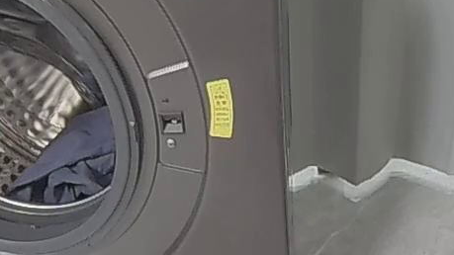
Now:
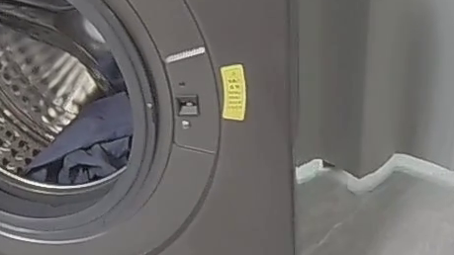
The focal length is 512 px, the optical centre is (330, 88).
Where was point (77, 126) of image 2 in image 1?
[63, 140]
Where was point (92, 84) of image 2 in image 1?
[77, 97]
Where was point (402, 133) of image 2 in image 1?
[398, 141]
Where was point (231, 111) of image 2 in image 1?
[219, 128]
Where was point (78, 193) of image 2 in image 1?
[63, 213]
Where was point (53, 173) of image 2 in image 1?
[38, 192]
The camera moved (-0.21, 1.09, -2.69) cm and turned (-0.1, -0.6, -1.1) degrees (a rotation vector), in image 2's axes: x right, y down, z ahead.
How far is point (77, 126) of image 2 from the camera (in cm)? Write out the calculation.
In image 1: (63, 140)
Lens distortion: too large to triangulate
Estimated depth ≈ 68.5 cm
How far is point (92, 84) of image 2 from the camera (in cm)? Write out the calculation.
In image 1: (77, 97)
Lens distortion: too large to triangulate
Estimated depth ≈ 77.5 cm
